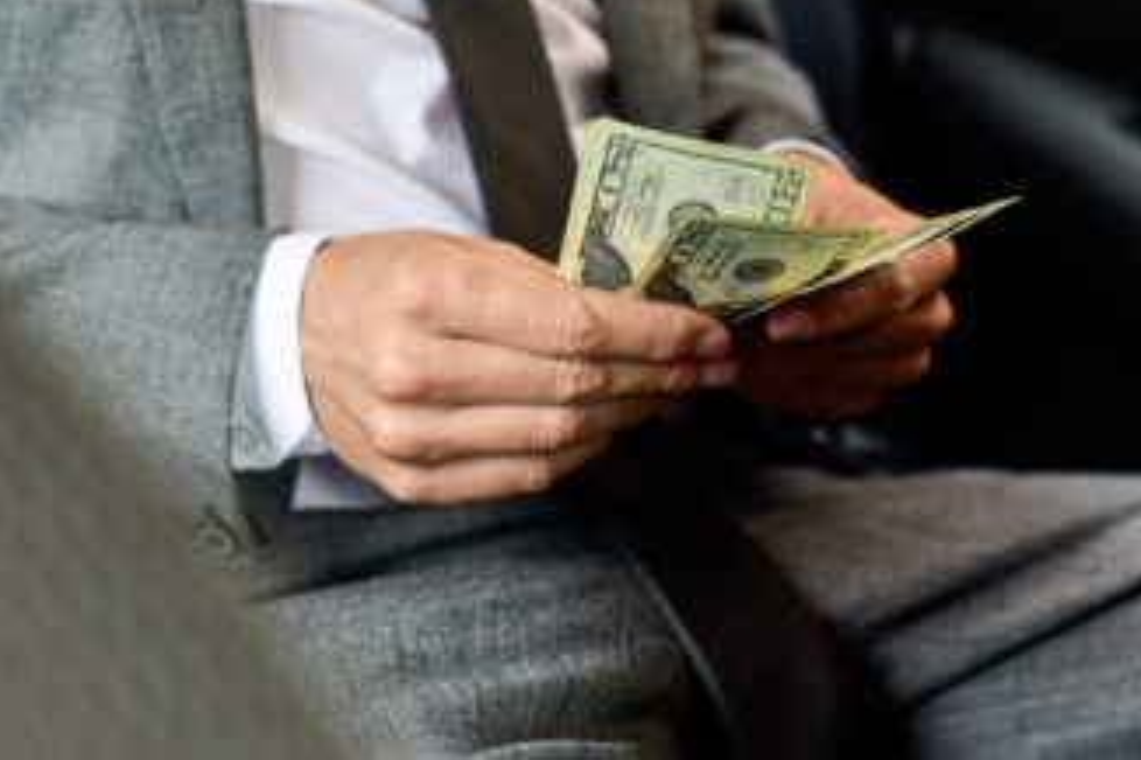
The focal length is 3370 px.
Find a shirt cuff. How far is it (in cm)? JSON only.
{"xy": [274, 365], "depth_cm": 140.1}
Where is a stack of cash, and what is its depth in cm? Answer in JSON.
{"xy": [715, 225], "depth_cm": 125.8}
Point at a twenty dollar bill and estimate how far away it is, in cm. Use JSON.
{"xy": [663, 194], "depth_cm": 135.5}
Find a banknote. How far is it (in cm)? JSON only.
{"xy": [890, 250], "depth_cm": 128.6}
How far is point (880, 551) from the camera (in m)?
1.52
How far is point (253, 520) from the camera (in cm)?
140.9
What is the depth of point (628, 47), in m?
1.58
